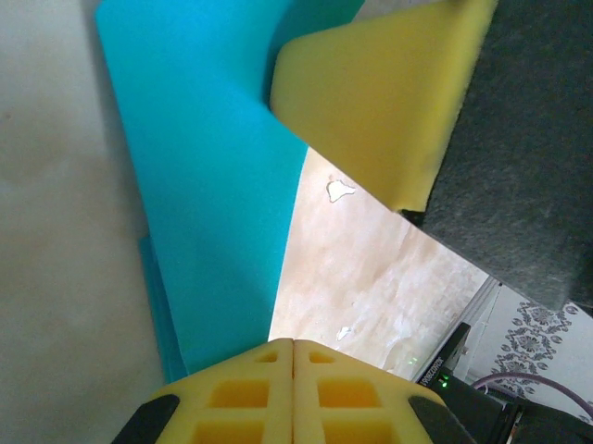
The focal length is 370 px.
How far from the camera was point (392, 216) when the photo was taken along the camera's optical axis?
15.3 cm

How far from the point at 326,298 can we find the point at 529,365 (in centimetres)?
64.2

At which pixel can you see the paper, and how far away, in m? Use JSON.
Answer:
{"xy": [204, 185], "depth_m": 0.072}

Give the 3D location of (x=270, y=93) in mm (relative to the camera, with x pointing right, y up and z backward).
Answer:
(-4, 27, -76)

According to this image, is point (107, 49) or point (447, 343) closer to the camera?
point (107, 49)

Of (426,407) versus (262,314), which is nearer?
(426,407)

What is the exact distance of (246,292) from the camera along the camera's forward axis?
0.09 m

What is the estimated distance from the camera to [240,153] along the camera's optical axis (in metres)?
0.08

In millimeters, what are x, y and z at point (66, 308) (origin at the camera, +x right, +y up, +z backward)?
(-38, -14, -61)

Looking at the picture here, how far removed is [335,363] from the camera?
77 mm

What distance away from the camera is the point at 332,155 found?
6.7 centimetres

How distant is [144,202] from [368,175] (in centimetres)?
3.9

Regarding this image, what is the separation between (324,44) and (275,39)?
0.52 inches

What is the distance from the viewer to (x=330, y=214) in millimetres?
115

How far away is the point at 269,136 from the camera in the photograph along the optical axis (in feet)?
0.26

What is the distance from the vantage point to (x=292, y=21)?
0.07 metres

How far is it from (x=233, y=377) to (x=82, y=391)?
29 mm

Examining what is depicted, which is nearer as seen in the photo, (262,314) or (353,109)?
(353,109)
